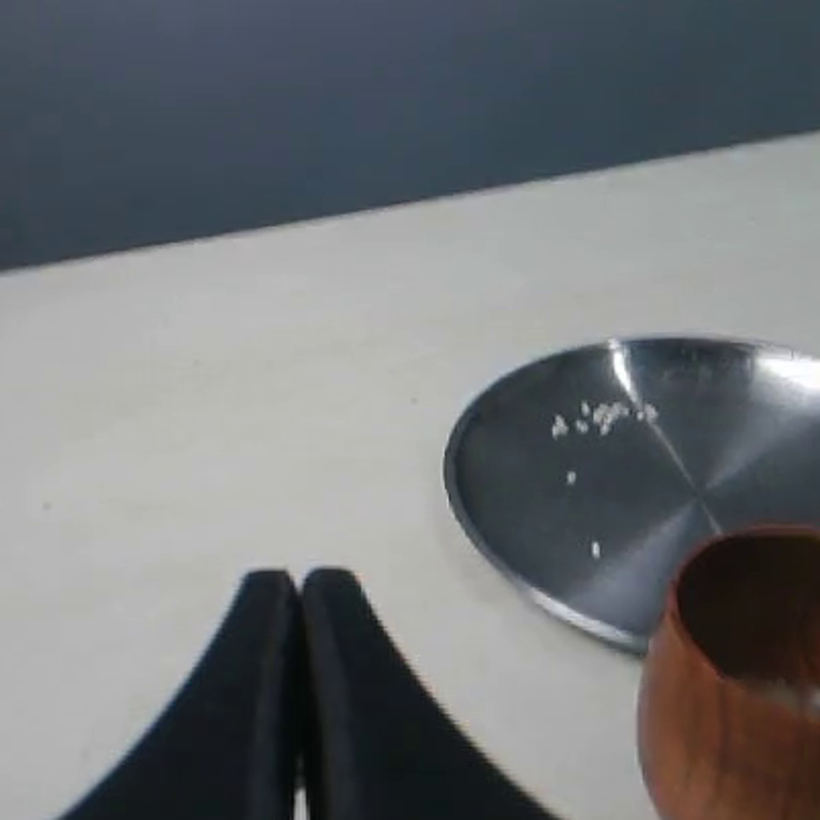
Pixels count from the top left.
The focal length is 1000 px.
The brown wooden cup at (800,741) within 0.36 metres of the fingers' ends?
yes

left or right to line up w/ the flat steel plate at (698,447)?
right

